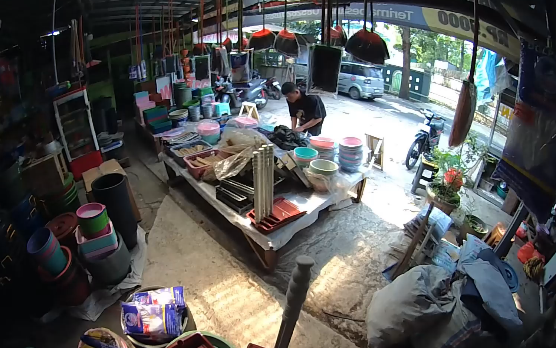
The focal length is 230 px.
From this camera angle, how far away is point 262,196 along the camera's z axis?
56.14 inches

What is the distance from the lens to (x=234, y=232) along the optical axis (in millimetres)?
2053

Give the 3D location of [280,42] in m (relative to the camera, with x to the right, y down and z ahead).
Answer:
(0.042, -1.277, 1.963)

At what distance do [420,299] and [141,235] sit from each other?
7.144 ft

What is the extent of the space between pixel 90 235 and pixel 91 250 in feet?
0.372

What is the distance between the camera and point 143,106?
324.9 cm

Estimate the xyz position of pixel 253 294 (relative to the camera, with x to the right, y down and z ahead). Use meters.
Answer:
(-0.168, 0.859, 1.465)

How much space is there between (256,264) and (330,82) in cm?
143.2

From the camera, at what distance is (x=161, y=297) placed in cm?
92.7

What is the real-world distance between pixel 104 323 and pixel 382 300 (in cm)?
177.4

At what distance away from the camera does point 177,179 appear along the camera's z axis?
2.668m

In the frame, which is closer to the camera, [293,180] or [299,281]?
[299,281]

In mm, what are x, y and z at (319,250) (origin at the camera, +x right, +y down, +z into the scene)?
(349, 630, 1816)

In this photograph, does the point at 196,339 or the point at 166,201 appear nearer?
the point at 196,339

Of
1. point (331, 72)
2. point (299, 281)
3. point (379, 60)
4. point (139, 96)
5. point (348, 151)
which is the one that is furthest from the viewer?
point (139, 96)

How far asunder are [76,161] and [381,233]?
381.7 cm

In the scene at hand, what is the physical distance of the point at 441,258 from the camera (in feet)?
5.132

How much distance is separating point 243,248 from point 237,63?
153.8 centimetres

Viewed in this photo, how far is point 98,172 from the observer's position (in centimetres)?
179.8

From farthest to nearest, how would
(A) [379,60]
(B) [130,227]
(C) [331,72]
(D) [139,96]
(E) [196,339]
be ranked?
(D) [139,96] > (B) [130,227] > (A) [379,60] > (C) [331,72] > (E) [196,339]

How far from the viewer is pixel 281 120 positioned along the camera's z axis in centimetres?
325.1

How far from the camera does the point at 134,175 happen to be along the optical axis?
2.650m

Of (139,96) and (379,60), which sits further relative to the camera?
(139,96)
